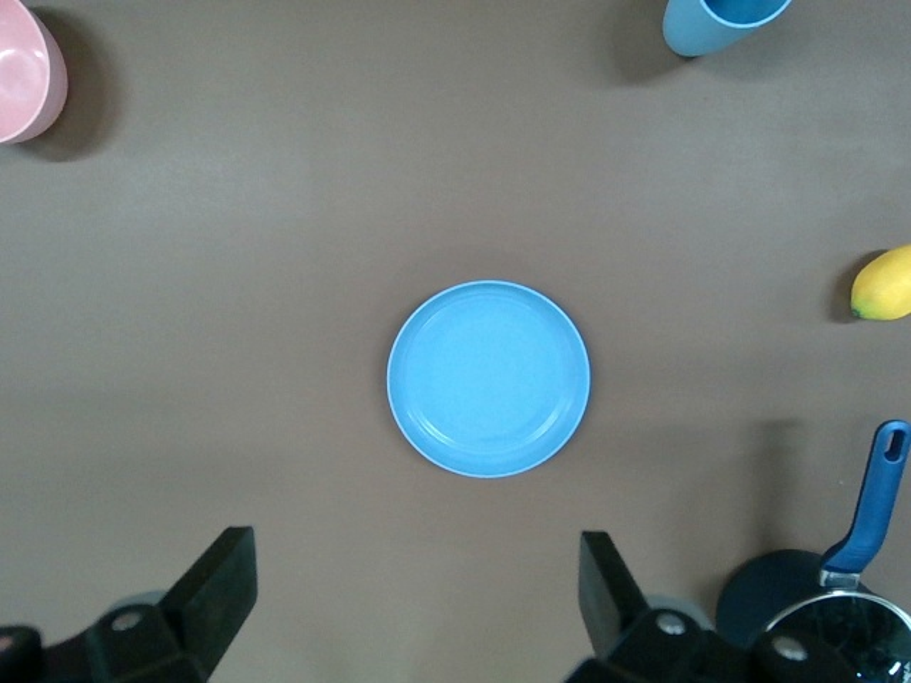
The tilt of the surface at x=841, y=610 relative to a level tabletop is 12°.
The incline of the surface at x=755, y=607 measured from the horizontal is 84°.
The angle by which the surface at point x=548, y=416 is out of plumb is 74°.
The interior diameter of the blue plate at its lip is 7 in.
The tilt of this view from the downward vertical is 10°.
